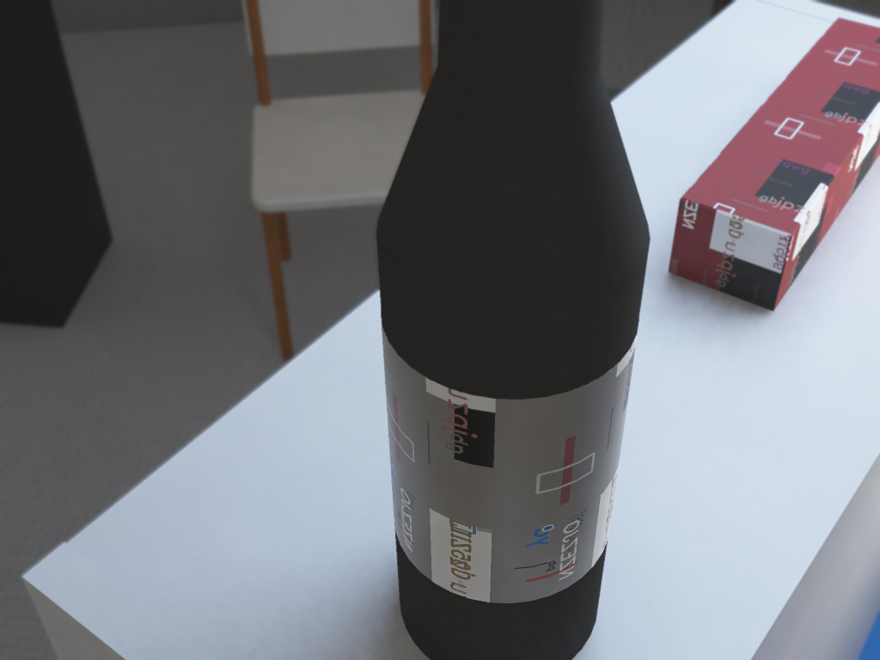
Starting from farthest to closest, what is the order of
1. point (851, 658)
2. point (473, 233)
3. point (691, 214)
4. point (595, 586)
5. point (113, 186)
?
point (113, 186), point (851, 658), point (691, 214), point (595, 586), point (473, 233)

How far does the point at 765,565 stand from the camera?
344 millimetres

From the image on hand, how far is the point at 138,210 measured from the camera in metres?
3.082

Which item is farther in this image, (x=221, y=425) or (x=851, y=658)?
(x=851, y=658)

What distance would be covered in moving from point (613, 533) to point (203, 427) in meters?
2.199

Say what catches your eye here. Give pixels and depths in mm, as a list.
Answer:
- box (785,173): 437 mm

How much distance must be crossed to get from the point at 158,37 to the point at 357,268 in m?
1.487

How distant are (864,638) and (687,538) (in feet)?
1.916

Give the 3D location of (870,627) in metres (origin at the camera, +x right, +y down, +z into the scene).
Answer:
(0.327, 0.226, 0.847)

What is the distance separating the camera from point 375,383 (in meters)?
0.406

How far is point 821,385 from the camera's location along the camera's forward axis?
402 millimetres

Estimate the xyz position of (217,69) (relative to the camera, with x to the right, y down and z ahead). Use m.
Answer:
(-0.731, -0.858, 3.669)

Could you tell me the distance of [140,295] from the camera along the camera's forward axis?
281.2 cm

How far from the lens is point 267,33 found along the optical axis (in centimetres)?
249.1

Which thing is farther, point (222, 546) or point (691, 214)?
point (691, 214)

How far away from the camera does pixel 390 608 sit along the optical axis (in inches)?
13.16

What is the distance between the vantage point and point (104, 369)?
8.574 ft
